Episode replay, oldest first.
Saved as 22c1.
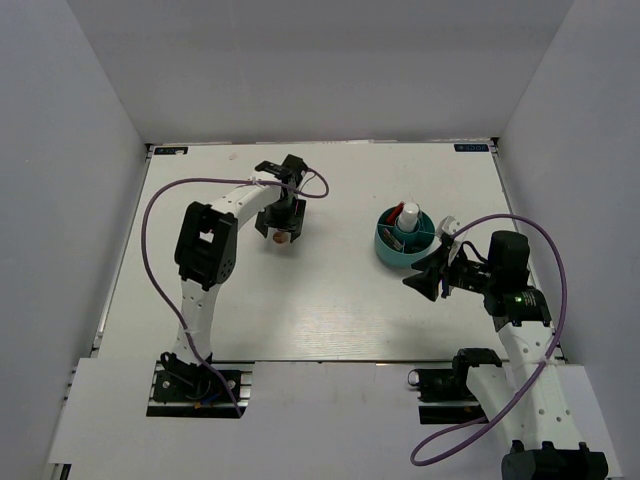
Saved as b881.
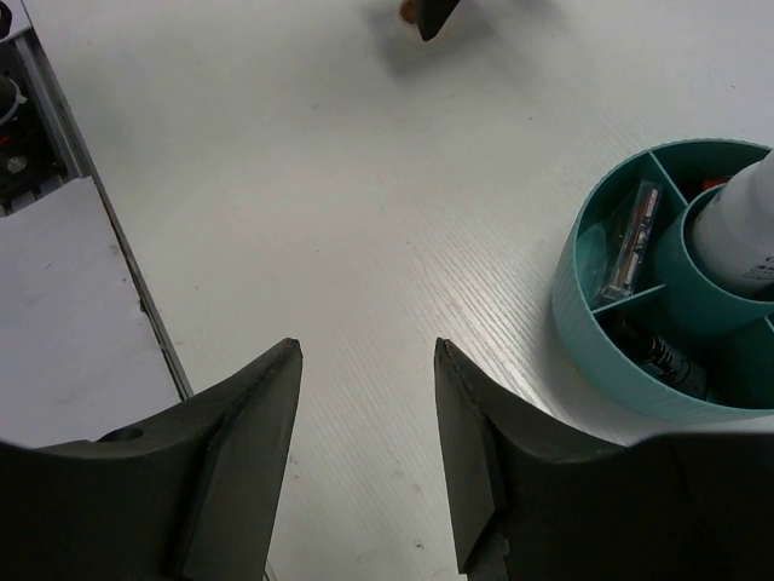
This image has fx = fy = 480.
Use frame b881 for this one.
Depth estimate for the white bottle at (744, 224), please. 18.7cm
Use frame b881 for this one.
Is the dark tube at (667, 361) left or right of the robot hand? right
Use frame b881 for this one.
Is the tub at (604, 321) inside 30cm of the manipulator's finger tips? yes
